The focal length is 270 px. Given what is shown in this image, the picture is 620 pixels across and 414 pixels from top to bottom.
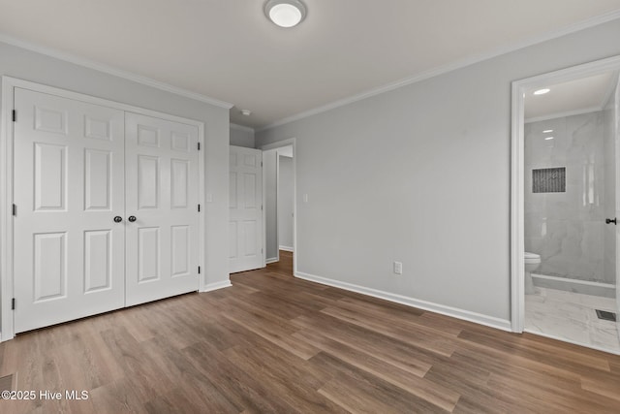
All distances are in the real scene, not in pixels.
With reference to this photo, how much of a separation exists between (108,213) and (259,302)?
183 centimetres

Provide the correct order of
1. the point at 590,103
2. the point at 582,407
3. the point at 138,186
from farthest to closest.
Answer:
the point at 590,103 > the point at 138,186 > the point at 582,407

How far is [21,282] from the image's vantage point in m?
2.35

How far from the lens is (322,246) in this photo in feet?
13.1

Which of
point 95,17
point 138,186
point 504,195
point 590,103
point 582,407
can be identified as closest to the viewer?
point 582,407

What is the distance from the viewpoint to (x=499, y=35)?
89.0 inches

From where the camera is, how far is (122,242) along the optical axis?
2898 millimetres

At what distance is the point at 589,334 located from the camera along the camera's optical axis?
7.69 ft

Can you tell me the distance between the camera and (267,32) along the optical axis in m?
2.21

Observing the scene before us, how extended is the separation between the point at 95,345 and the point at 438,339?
108 inches

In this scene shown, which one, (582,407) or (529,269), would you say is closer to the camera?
(582,407)

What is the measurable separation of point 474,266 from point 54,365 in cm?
347

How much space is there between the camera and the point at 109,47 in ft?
7.93

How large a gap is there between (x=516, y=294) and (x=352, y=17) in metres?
2.65

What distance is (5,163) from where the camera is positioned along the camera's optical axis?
227 centimetres

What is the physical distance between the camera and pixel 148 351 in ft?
6.83

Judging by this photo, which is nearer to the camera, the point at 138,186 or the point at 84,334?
the point at 84,334

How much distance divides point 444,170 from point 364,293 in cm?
174

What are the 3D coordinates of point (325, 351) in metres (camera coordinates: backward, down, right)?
(-2.08, 1.09, 0.12)

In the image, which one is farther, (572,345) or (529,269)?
(529,269)

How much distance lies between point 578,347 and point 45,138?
478 cm

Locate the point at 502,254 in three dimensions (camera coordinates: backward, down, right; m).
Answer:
(-2.48, 0.43, 1.74)

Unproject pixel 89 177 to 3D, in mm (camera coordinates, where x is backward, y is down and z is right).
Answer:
(-2682, -284, -2154)
